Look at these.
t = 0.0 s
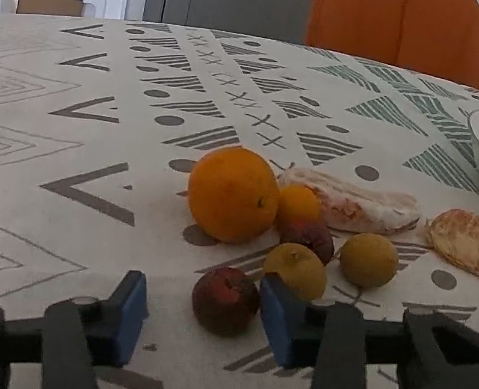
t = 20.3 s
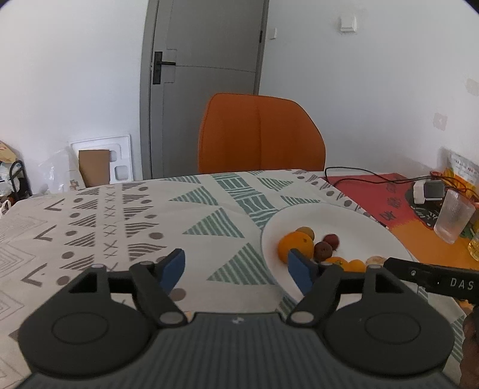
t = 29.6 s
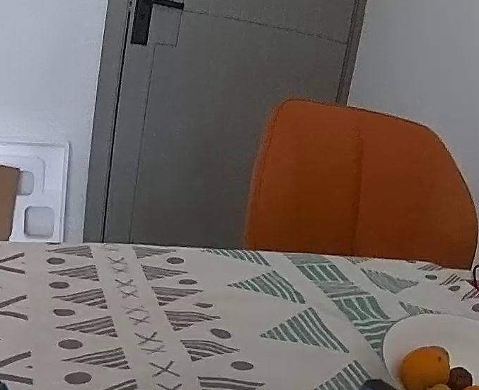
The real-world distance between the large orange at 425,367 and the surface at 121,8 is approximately 1486 millimetres.
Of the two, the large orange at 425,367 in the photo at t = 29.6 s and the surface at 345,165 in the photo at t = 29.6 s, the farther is the surface at 345,165 in the photo at t = 29.6 s.
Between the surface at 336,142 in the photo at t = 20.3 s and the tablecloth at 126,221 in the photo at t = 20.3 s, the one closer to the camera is the tablecloth at 126,221 in the photo at t = 20.3 s.
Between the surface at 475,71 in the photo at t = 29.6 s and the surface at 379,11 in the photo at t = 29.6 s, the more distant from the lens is the surface at 379,11 in the photo at t = 29.6 s.
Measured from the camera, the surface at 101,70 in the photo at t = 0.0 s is 322 millimetres away.
